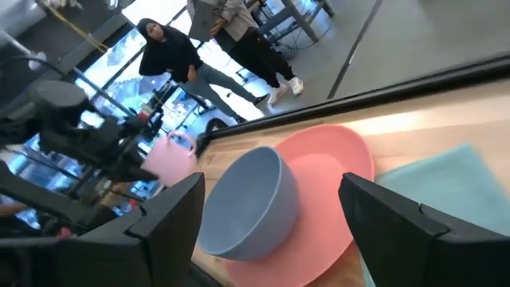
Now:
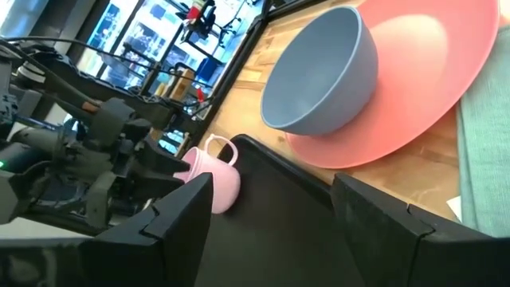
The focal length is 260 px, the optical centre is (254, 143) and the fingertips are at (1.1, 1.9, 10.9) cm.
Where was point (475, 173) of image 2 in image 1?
out of view
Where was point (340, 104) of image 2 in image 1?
[272, 227]
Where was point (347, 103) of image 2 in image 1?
[278, 226]
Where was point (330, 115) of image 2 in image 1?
[263, 239]
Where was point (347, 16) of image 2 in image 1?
[270, 154]
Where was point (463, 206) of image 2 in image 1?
out of view
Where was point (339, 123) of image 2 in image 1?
[272, 246]
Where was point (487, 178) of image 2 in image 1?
out of view
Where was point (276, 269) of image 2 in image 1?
out of view
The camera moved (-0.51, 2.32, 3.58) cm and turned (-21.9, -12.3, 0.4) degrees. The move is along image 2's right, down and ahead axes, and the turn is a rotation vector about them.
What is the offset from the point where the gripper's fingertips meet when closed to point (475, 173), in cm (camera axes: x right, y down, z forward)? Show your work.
Same point in image 1: out of view, so can't triangulate
Estimated depth ≈ 17.3 cm
Right of the camera ≈ 14.9 cm
Down from the camera ≈ 2.0 cm
From the fingertips = (right, down, depth) - fingertips = (14.9, 2.0, 17.3) - (1.1, 1.9, 10.9) = (13.8, 0.1, 6.4) cm
If I closed now, would that point be between the fingertips? no
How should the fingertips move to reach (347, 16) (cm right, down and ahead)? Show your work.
Same point in image 1: (270, 154)
Lens distortion: small
Without the rotation = (270, 154) rotated by (21.9, 12.3, -0.4) degrees = (331, 49)
Shift in y = 49 - 16 = 33 px
Pixels from centre = 49 - 143 = -94 px
Depth = (focal length × move down - pixels from centre × move ahead) / shift = (260 × 2.32 - (-94) × 3.58) / 33 = (603.2 - (-336.52)) / 33 = 939.72 / 33 = 28.5 cm
Right of the camera = (x - centre x) × depth / focal length = (347 - 254) × 28.5 / 260 = 10.2 cm
Down from the camera = (y - centre y) × depth / focal length = (16 - 143) × 28.5 / 260 = -13.9 cm
From the fingertips = (right, down, depth) - fingertips = (10.2, -13.9, 28.5) - (1.1, 1.9, 10.9) = (9.1, -15.8, 17.6) cm
If I closed now, would that point be between the fingertips? no
